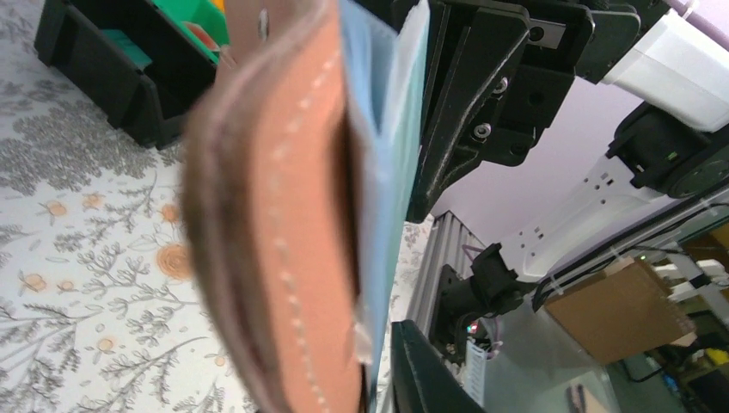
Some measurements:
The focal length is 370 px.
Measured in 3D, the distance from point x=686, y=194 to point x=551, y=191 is 421 millimeters.
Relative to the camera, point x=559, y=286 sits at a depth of 869 millimeters.
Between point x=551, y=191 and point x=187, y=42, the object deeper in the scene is point x=551, y=191.
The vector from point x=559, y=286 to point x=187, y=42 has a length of 881 millimeters.
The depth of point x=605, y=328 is 890 millimeters.
